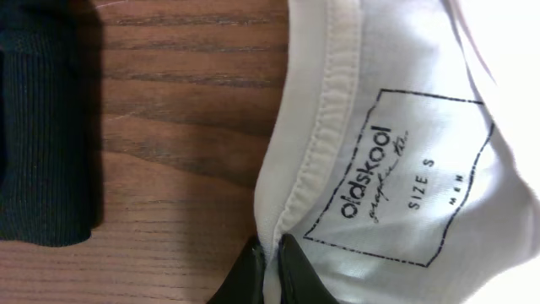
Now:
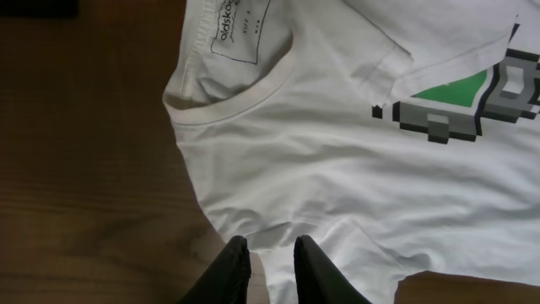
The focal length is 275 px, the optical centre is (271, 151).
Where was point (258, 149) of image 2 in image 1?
out of view
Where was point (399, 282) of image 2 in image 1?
out of view
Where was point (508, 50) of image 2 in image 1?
out of view
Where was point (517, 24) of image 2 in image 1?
out of view
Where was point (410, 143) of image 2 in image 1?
out of view
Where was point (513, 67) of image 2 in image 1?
out of view
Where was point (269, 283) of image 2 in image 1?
out of view
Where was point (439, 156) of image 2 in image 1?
out of view
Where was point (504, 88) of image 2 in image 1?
out of view
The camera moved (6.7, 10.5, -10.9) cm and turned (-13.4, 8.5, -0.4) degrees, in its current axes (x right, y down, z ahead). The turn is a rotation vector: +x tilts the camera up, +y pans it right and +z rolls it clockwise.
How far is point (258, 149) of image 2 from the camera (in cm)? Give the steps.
Match in image 1: out of view, so can't triangulate
Depth by eye ≈ 23.1 cm
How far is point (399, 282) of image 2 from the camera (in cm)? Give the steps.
Match in image 1: out of view, so can't triangulate
Depth by eye ≈ 29.0 cm
